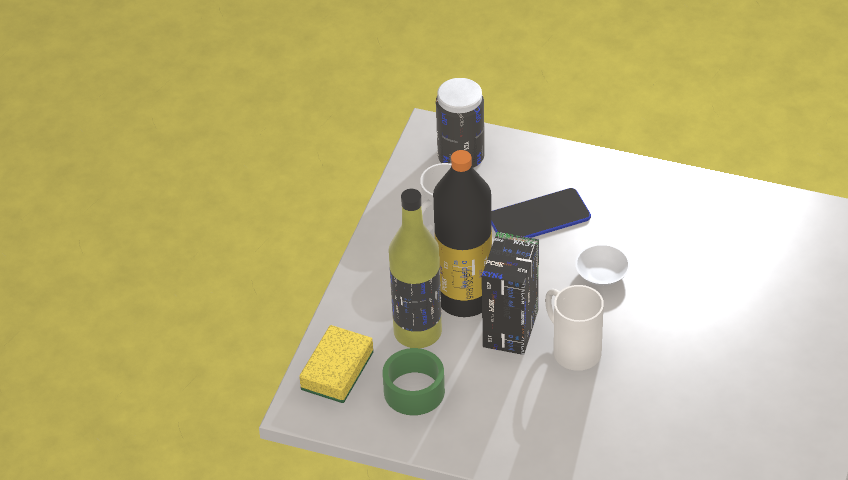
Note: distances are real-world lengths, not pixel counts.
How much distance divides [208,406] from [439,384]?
1.213 m

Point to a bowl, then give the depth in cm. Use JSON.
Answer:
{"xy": [602, 264], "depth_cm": 363.6}

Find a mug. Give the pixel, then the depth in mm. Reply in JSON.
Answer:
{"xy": [576, 326], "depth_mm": 3417}

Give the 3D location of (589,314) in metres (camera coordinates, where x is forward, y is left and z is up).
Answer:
(3.496, -0.255, -0.115)

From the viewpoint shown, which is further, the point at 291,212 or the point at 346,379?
the point at 291,212

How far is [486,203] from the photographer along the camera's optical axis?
3.416 meters

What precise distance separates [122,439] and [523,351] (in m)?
1.254

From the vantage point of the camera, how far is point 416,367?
3.490 meters

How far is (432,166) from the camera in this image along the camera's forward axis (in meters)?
3.662

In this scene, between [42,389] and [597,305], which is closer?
[597,305]

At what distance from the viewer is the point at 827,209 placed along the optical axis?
3.710m

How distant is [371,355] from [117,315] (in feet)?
4.314

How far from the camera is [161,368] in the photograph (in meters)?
4.612

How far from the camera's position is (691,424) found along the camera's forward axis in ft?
11.197

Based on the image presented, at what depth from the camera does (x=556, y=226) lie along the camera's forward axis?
12.108 feet

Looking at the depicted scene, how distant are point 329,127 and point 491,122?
1.190 ft

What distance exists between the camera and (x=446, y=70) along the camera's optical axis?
5.199m

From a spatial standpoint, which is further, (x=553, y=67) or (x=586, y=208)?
(x=553, y=67)

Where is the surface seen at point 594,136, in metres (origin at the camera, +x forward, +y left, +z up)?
(5.036, -0.378, 0.230)
